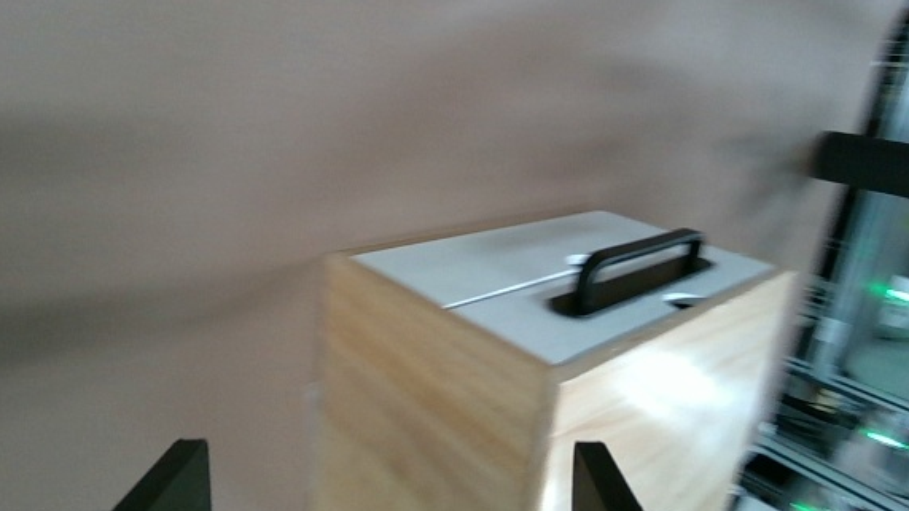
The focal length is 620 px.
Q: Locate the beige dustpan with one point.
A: Not in the image.
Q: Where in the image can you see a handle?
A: <637, 269>
